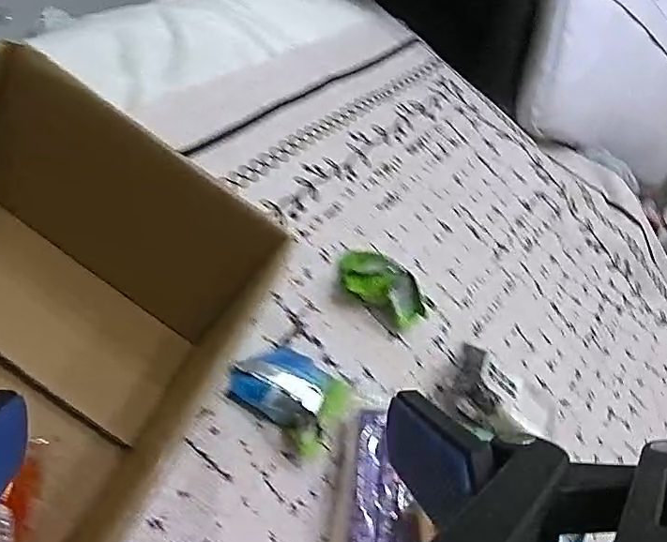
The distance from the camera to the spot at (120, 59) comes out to 410 millimetres.
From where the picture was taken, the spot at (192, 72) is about 442 millimetres away.
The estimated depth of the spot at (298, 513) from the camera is 314 millimetres.
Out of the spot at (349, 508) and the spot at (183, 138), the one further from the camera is the spot at (183, 138).
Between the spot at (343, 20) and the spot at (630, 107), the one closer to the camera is the spot at (343, 20).
